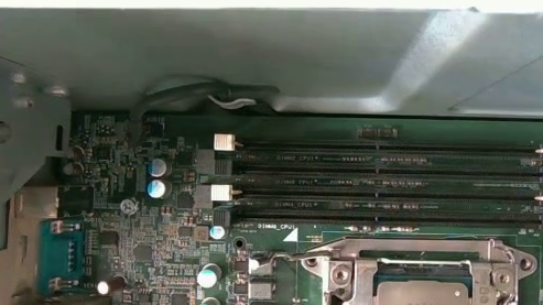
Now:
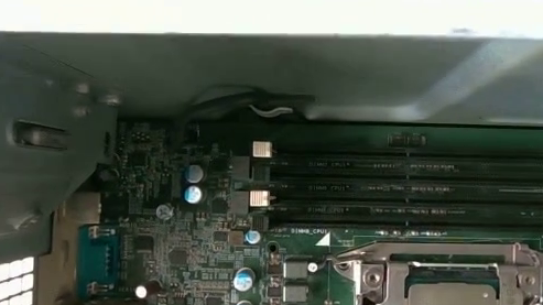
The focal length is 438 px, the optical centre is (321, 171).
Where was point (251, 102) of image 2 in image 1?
[209, 93]
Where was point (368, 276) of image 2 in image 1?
[335, 273]
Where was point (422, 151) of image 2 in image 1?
[393, 144]
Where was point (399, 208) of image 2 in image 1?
[369, 203]
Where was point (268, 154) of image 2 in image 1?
[230, 147]
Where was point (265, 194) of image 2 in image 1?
[227, 188]
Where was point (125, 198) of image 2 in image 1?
[89, 193]
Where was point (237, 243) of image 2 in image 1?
[202, 239]
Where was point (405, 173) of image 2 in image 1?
[375, 167]
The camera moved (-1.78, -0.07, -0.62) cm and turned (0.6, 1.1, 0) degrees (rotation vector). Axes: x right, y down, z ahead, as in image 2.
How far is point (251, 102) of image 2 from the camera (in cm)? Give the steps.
In image 1: (209, 93)
Lens distortion: small
With the camera's turn undone = (209, 93) rotated by (-0.6, -1.1, 0) degrees = (200, 97)
Shift in x = 200 - 251 = -51 px
Pixels from centre = 200 - 321 = -121 px
Depth = (focal length × move right - pixels from centre × move ahead) / shift = (438 × (-1.78) - (-121) × (-0.62)) / (-51) = (-779.64 - 75.02) / (-51) = -854.66 / (-51) = 16.8 cm
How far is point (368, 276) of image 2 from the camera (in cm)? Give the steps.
In image 1: (335, 273)
Lens distortion: small
With the camera's turn undone = (335, 273) rotated by (-0.6, -1.1, 0) degrees = (327, 278)
Shift in x = 327 - 368 = -41 px
Pixels from centre = 327 - 321 = 6 px
Depth = (focal length × move right - pixels from centre × move ahead) / shift = (438 × (-1.78) - 6 × (-0.62)) / (-41) = (-779.64 - (-3.72)) / (-41) = -775.92 / (-41) = 18.9 cm
